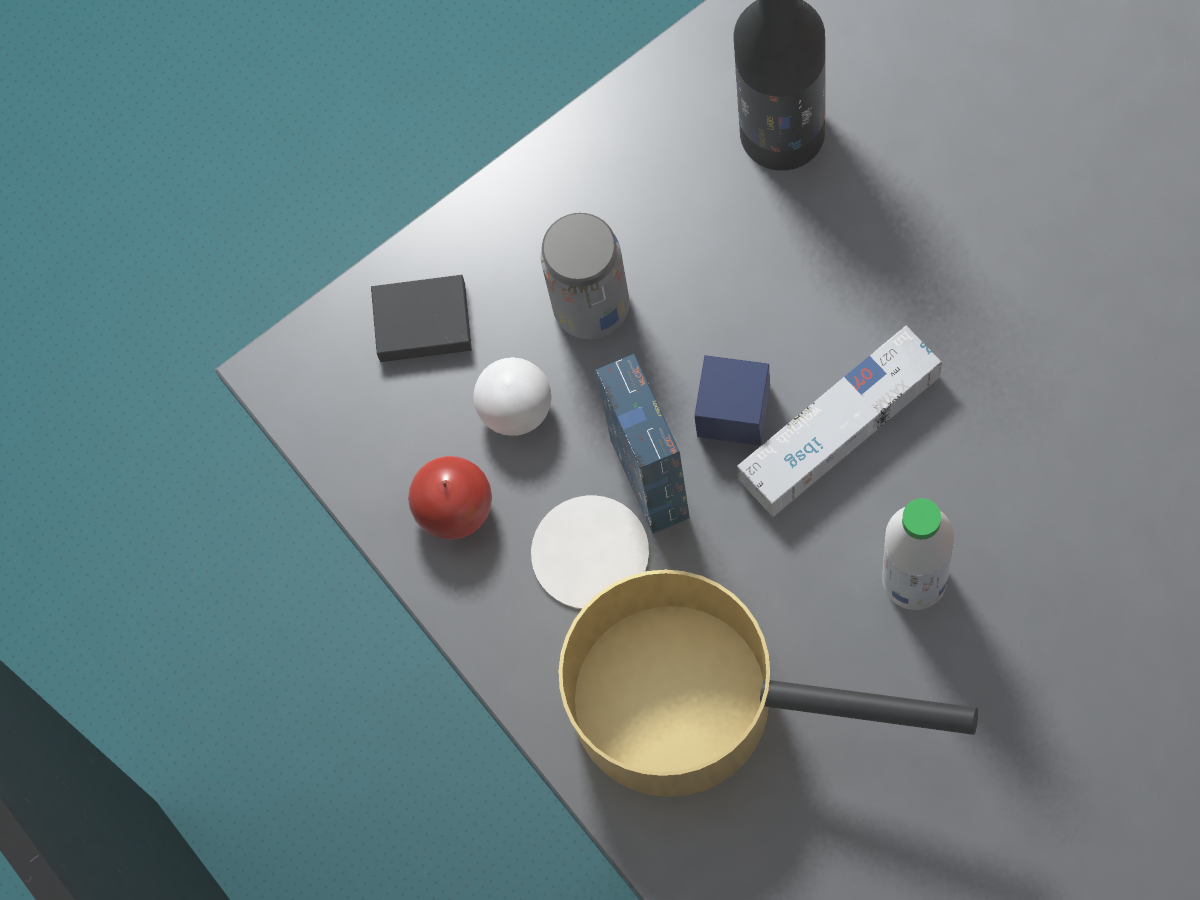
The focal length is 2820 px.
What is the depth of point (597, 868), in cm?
326.2
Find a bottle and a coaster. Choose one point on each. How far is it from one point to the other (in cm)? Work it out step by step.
Bottle: pixel (917, 555), depth: about 223.7 cm
Coaster: pixel (587, 548), depth: about 239.9 cm
Offset in the image plane: about 26.2 cm
Depth offset = 239.9 - 223.7 = 16.2 cm
Total distance = sqrt(offset in the image plane^2 + depth offset^2) = sqrt(26.2^2 + 16.2^2) = 30.8 cm
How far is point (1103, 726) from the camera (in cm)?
232.1
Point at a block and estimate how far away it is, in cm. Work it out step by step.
Pixel: (732, 400)
Edges: (726, 440), (737, 359)
Span in the image = sqrt((737 - 726)^2 + (440 - 359)^2) = 82 px
Actual span: about 7.0 cm
Depth = focal length * actual span / span in the image = 2820 * 7.0 / 82 = 240.7 cm
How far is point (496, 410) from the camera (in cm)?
238.9
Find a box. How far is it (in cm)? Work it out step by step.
Pixel: (421, 318)
Edges: (374, 324), (467, 312)
Span in the image = sqrt((467 - 374)^2 + (324 - 312)^2) = 94 px
Actual span: about 8.1 cm
Depth = focal length * actual span / span in the image = 2820 * 8.1 / 94 = 243.0 cm
